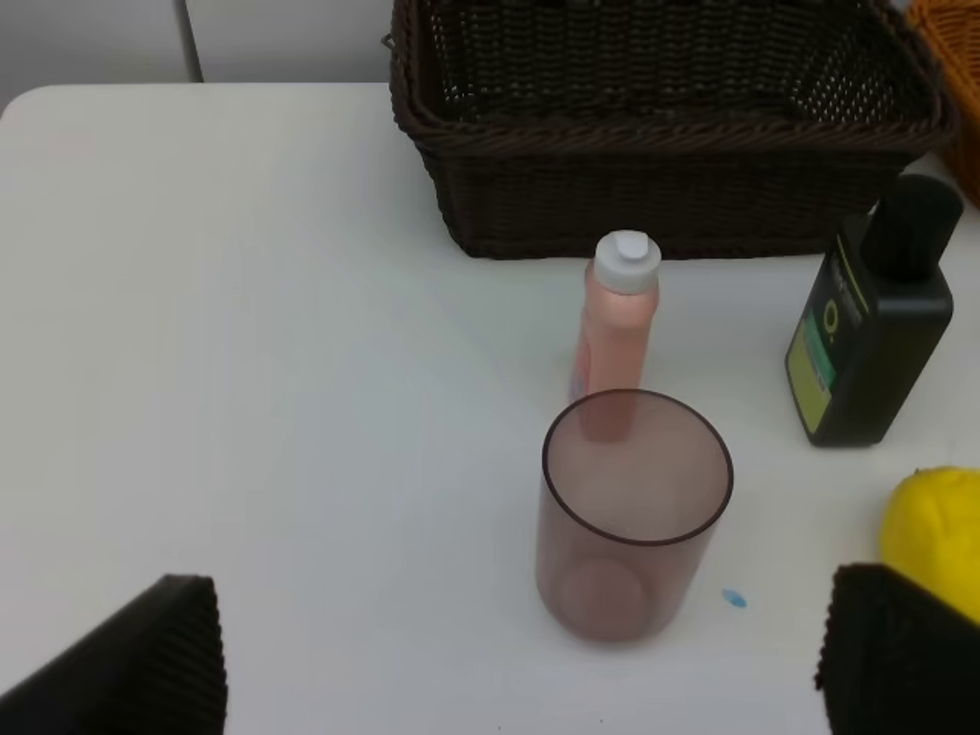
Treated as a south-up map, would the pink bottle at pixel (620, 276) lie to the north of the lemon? No
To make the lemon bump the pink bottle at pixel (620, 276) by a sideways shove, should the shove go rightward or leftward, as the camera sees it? Leftward
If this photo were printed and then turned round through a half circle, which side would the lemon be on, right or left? Left
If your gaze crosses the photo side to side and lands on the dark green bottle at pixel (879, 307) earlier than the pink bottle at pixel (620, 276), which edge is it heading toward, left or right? Left
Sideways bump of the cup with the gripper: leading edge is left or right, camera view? Right
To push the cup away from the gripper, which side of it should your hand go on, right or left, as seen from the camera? Left
